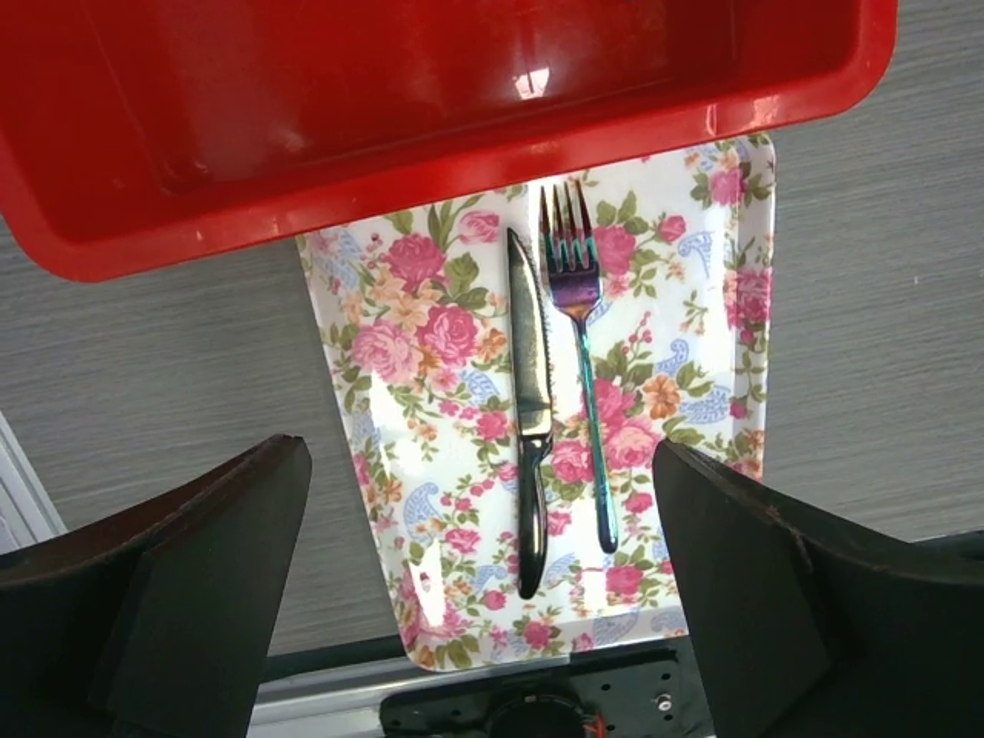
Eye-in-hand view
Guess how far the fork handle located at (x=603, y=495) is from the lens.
around 33.8 cm
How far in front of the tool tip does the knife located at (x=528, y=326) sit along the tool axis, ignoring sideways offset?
around 12.5 cm
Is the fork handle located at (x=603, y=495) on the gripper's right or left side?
right
